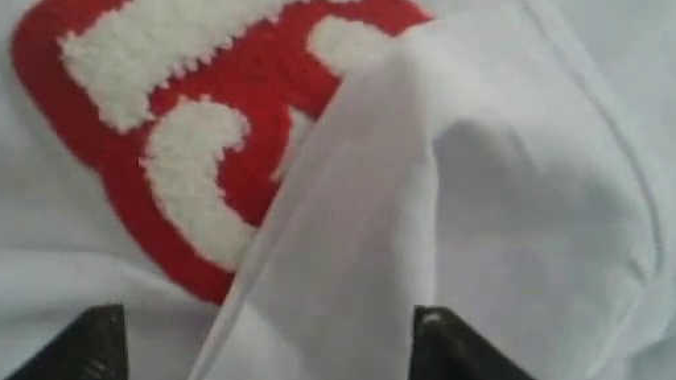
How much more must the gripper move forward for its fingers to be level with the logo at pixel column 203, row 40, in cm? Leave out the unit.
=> 4.1
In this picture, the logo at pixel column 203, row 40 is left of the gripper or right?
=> left
